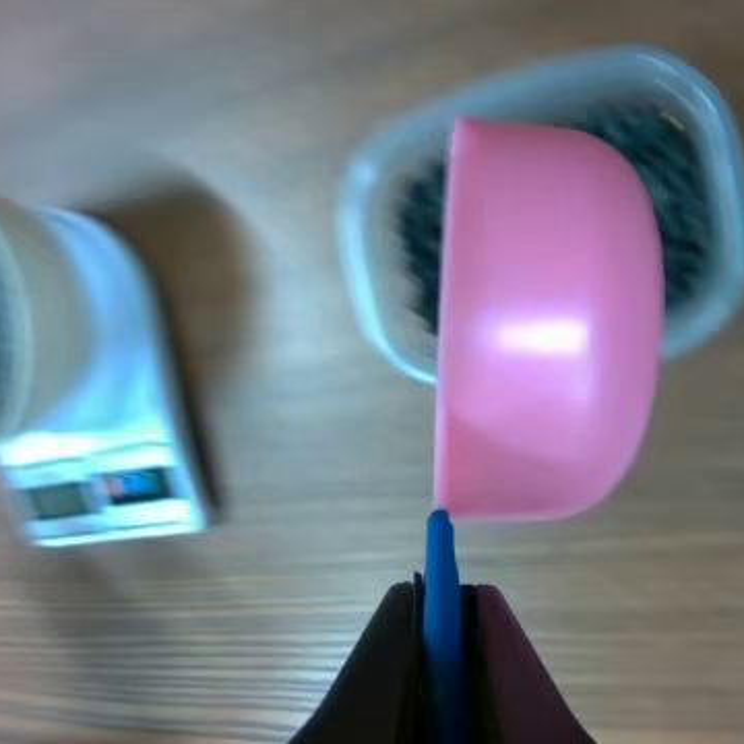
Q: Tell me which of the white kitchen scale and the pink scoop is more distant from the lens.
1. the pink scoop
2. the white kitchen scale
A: 2
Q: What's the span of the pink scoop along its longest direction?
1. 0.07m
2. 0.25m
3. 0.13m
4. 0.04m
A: 1
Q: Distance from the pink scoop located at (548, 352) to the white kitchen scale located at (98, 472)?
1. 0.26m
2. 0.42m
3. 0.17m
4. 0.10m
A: 2
